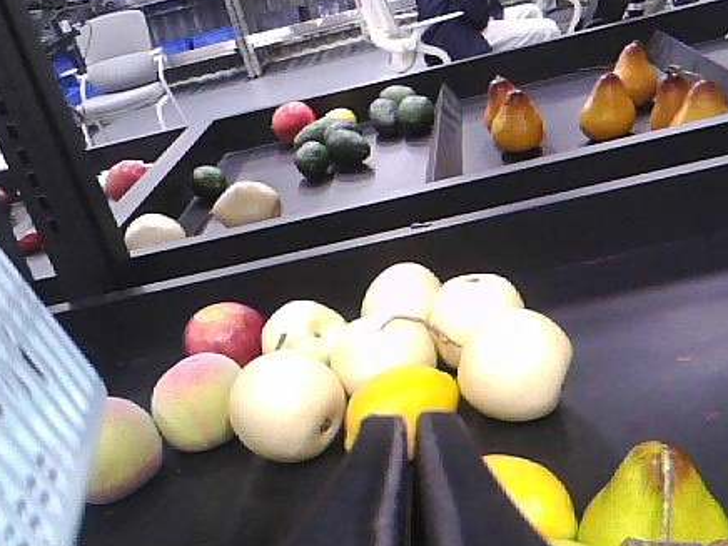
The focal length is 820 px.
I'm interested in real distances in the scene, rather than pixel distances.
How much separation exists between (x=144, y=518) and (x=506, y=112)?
2.505 feet

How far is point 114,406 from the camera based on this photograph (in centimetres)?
65.5

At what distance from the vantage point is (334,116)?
1489 mm

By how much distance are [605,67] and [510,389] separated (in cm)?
110.1

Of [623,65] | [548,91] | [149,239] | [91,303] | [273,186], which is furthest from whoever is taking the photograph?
[548,91]

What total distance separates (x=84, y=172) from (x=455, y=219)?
0.40 metres

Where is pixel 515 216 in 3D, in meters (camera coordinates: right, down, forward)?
(0.147, -0.055, 0.797)

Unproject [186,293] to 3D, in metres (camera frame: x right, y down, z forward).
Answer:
(-0.180, 0.020, 0.847)

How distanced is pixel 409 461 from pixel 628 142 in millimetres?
834

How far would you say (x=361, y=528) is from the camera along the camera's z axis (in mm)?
85

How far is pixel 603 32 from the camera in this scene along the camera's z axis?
4.932ft

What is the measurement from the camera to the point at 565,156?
0.89 m

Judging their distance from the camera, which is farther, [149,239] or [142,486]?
[149,239]

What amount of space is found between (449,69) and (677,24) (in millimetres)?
420

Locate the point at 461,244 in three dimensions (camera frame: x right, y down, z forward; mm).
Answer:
(96, -28, 812)

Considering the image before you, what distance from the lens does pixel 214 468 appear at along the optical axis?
2.157ft

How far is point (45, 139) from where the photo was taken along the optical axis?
2.751 ft

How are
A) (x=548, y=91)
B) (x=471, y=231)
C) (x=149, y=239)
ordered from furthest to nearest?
1. (x=548, y=91)
2. (x=149, y=239)
3. (x=471, y=231)

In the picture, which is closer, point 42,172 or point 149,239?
point 42,172

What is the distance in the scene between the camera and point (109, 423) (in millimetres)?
640

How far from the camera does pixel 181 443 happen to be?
0.67 metres

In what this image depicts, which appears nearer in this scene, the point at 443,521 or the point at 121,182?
the point at 443,521

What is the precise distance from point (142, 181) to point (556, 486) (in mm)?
985
